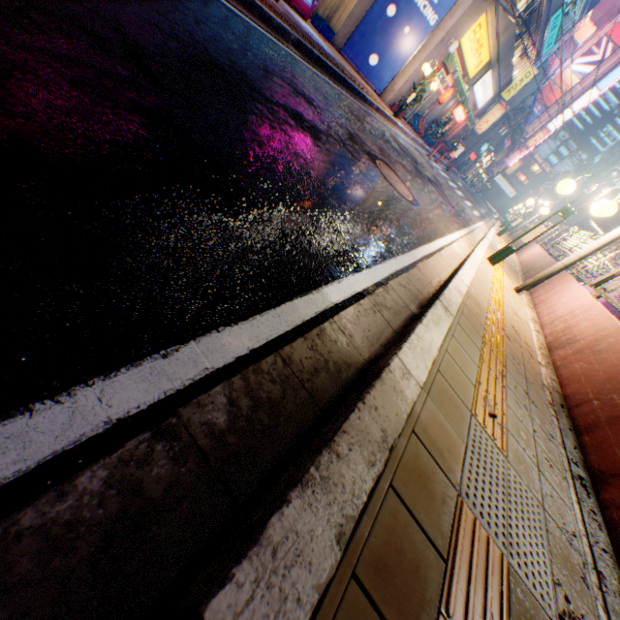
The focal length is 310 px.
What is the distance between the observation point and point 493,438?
194 cm

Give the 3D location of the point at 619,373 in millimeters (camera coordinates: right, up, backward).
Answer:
(3526, -723, -3531)

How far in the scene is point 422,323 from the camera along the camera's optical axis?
2262 millimetres

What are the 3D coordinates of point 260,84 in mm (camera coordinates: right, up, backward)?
(-602, 2719, -3742)

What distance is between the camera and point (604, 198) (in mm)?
31125

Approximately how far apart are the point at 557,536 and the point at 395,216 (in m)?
3.83

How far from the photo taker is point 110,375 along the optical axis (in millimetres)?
938

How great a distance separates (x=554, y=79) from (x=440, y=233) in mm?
61915

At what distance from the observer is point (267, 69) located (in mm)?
4445

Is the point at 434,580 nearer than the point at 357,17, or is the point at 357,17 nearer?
the point at 434,580

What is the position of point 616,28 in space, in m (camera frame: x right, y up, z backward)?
(41.54, 38.13, -42.00)

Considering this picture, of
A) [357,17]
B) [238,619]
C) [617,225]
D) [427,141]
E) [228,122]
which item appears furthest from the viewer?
[617,225]

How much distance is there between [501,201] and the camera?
7481cm

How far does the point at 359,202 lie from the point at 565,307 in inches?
208

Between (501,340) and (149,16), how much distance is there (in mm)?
4683

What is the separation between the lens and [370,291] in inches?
98.5

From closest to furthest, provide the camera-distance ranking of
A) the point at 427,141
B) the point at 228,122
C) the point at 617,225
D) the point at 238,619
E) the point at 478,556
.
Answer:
the point at 238,619
the point at 478,556
the point at 228,122
the point at 427,141
the point at 617,225

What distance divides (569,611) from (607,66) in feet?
227

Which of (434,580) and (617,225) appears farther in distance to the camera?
(617,225)

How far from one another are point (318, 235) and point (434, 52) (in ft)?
57.2

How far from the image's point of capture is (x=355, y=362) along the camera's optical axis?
1.77 meters

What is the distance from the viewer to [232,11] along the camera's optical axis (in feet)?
16.8

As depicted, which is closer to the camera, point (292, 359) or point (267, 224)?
point (292, 359)
